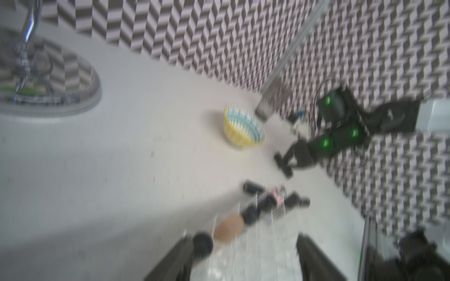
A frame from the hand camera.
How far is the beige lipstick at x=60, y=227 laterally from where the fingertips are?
Left 17.0 cm.

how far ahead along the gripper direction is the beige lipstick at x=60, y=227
Roughly 4.1 cm.

